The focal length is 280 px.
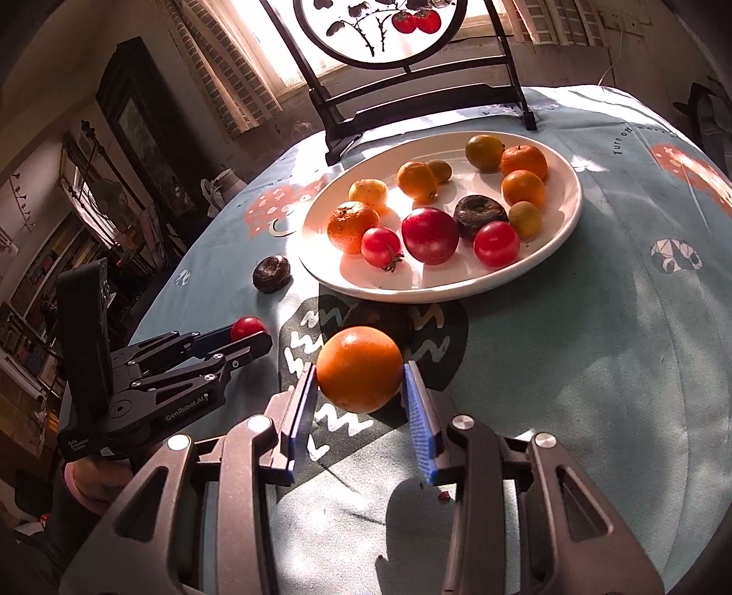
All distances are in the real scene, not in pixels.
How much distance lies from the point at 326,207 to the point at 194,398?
0.750 feet

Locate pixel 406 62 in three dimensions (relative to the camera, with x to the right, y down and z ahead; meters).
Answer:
(0.071, -0.384, 0.334)

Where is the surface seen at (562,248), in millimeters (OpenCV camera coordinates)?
(144, -37, 164)

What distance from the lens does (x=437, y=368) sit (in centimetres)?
15.8

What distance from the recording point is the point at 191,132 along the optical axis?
1.187 metres

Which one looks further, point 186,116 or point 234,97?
point 186,116

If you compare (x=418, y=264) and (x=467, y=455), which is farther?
(x=418, y=264)

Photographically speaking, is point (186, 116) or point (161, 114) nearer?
point (161, 114)

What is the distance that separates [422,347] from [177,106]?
180.9cm

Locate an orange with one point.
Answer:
(359, 368)

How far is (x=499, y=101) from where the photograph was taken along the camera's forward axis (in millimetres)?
336

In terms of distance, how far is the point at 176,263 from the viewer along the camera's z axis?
168.4 centimetres

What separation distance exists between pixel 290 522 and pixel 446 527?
89mm

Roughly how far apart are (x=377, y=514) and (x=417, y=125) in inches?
21.50

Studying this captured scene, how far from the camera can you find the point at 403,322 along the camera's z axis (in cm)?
17.2

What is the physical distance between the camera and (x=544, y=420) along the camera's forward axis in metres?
0.108

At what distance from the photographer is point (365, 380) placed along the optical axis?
109mm

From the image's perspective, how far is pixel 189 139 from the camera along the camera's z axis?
1197mm
